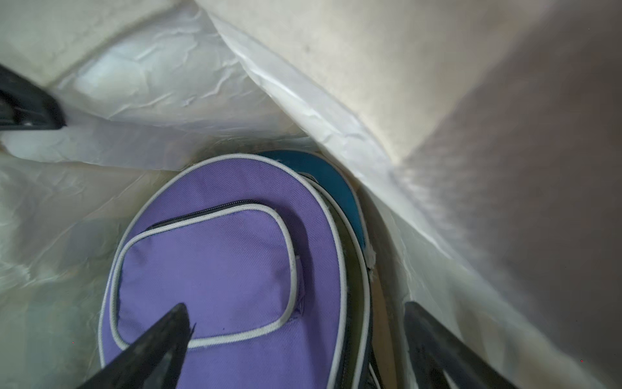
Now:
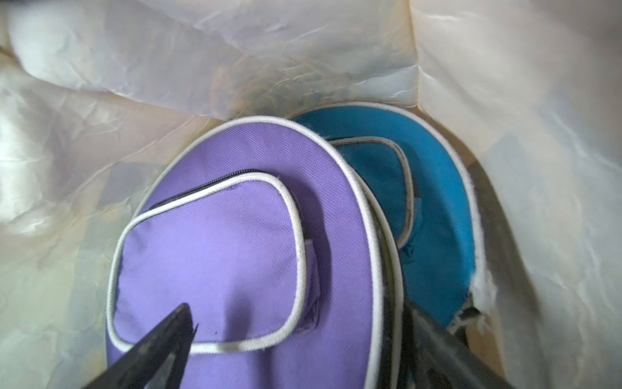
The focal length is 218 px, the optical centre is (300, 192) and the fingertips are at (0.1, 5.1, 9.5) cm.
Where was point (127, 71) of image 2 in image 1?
[101, 152]
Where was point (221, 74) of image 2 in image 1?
[171, 145]
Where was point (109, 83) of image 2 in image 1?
[84, 159]
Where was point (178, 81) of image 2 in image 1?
[138, 152]
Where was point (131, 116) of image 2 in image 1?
[95, 177]
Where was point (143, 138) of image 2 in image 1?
[103, 196]
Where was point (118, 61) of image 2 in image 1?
[96, 148]
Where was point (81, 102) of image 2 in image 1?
[54, 171]
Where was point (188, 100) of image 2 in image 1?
[145, 162]
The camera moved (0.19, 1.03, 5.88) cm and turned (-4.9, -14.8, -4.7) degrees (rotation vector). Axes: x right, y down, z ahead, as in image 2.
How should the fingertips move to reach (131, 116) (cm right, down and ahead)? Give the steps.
In image 1: (95, 177)
Lens distortion: small
Without the rotation = (95, 177) rotated by (4.9, 14.8, 4.7) degrees = (183, 150)
Disparity in x = 183 - 131 = 52 px
Pixels from centre = 183 - 300 = -117 px
Depth = (focal length * move right - pixels from centre * move ahead) / disparity = (218 * 0.19 - (-117) * 5.88) / 52 = (41.42 - (-687.96)) / 52 = 729.38 / 52 = 14.0 cm
Right of the camera ≈ -10.9 cm
Down from the camera ≈ -4.5 cm
From the fingertips = (right, down, depth) - fingertips = (-10.9, -4.5, 14.0) - (0.1, 5.1, 9.5) = (-11.0, -9.6, 4.5) cm
Between the fingers? no
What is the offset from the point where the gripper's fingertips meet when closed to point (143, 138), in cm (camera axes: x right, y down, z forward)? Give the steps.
In image 1: (103, 196)
Lens distortion: small
Without the rotation = (103, 196) rotated by (4.9, 14.8, 4.7) degrees = (188, 167)
Disparity in x = 188 - 143 = 45 px
Pixels from centre = 188 - 300 = -112 px
Depth = (focal length * move right - pixels from centre * move ahead) / disparity = (218 * 0.19 - (-112) * 5.88) / 45 = (41.42 - (-658.56)) / 45 = 699.98 / 45 = 15.6 cm
Right of the camera ≈ -11.2 cm
Down from the camera ≈ -3.6 cm
From the fingertips = (right, down, depth) - fingertips = (-11.2, -3.6, 15.6) - (0.1, 5.1, 9.5) = (-11.3, -8.7, 6.1) cm
Between the fingers? no
